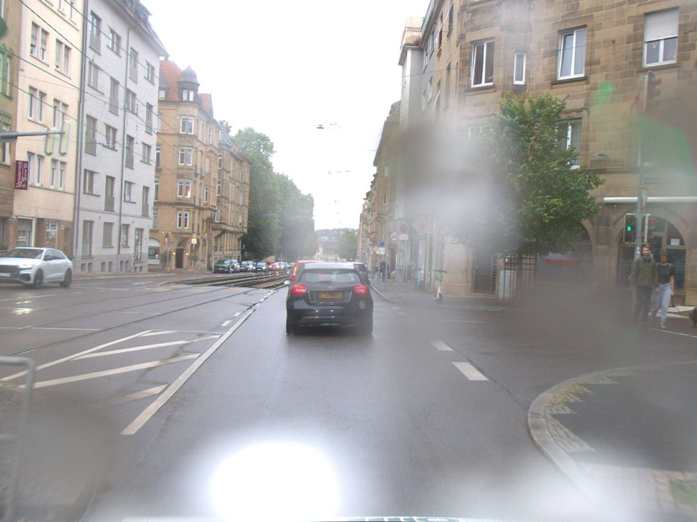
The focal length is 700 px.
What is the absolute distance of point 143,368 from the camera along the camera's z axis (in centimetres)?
943

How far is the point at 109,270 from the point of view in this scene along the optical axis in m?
54.6

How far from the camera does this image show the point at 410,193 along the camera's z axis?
4814 cm

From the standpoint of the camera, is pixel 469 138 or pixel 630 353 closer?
pixel 630 353

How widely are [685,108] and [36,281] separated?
25.6 m

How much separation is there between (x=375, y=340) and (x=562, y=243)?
38.7 ft

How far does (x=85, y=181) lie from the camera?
49.5m

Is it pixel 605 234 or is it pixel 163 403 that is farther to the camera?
pixel 605 234

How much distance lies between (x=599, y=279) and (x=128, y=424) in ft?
76.8

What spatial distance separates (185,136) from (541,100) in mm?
58243

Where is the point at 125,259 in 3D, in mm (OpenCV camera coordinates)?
(-18326, -115, 58265)

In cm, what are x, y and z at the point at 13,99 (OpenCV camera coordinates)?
(-1813, -836, 3853)

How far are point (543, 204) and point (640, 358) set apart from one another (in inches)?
492

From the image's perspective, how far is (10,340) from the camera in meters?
11.9

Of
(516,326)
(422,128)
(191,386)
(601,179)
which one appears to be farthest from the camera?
(422,128)

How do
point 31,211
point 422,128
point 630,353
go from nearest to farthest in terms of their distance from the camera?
1. point 630,353
2. point 31,211
3. point 422,128

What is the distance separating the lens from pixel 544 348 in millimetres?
11707

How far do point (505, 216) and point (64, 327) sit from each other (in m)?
13.2

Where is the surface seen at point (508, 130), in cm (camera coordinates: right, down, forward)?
(543, -423, 2368)

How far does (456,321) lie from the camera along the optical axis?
17367mm

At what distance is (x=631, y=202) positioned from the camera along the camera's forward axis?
85.0 feet

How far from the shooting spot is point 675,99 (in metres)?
24.8

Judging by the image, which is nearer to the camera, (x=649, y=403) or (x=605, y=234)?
(x=649, y=403)
